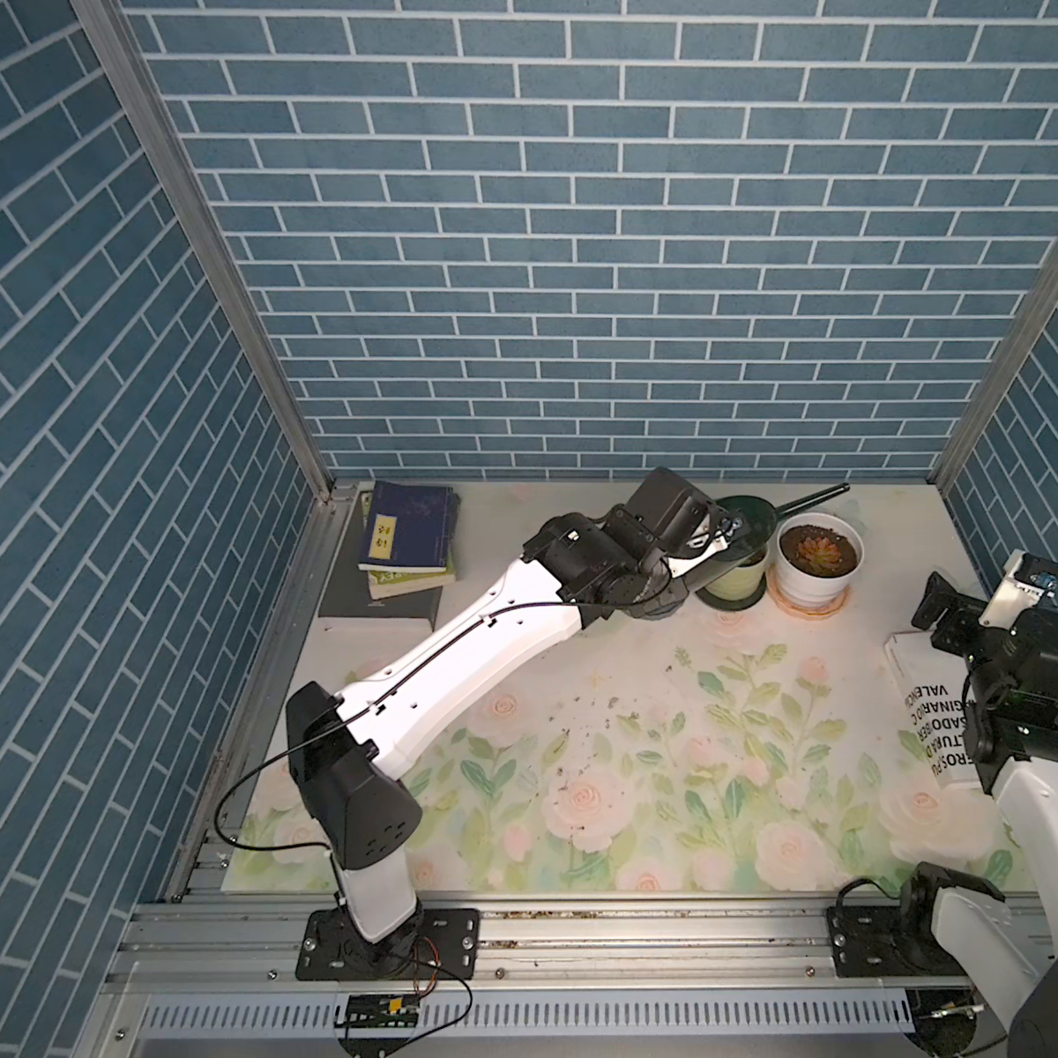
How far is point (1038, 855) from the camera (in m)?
0.511
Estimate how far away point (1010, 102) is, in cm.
78.9
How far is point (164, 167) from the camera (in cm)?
81.2
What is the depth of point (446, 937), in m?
0.751
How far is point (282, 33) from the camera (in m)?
0.733
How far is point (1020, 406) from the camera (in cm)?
105.5
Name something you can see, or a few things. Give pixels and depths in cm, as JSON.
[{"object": "dark blue book", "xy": [396, 507], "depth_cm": 108.7}]
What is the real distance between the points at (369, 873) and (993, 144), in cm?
108.0
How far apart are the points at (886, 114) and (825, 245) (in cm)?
16.7
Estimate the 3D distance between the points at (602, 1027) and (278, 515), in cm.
90.7
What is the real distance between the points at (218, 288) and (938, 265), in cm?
104.6
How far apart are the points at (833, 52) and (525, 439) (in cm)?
71.4
